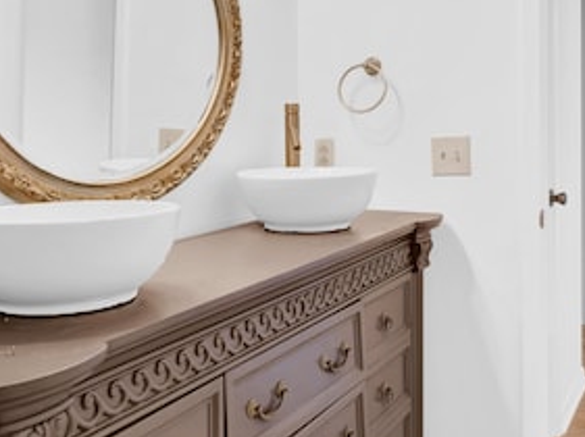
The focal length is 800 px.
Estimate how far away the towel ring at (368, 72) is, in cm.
259.8
